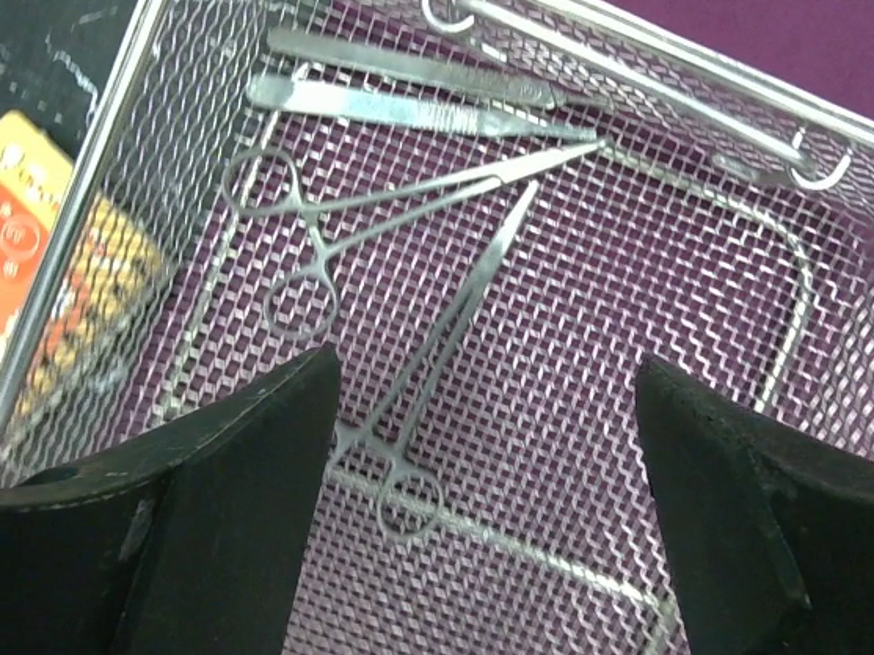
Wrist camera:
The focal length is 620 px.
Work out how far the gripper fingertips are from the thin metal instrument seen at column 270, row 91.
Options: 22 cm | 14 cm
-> 14 cm
